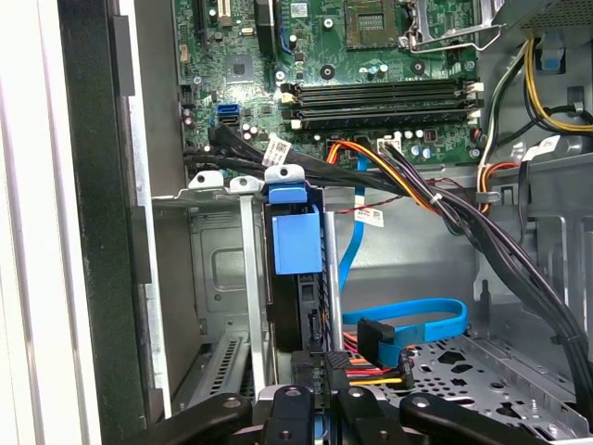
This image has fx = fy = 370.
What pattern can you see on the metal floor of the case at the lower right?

It is dotted with many holes punched through the metal.

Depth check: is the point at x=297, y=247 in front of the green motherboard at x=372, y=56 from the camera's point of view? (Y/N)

Y

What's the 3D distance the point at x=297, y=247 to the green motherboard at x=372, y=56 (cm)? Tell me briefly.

Just about 21.1 cm.

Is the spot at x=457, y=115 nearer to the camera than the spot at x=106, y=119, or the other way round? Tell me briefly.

Should be the spot at x=106, y=119.

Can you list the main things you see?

Circuit board, memory slots, cables, blue latch, metal case, black gripper

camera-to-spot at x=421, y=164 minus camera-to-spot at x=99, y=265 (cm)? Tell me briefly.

Something like 16.1 cm.

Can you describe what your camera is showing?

I see the inside of an open computer case with a green circuit board, bundled cables and blue plastic parts, with my black gripper at the bottom edge.

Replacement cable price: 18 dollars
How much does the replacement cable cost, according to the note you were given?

The replacement cable costs 18 dollars.

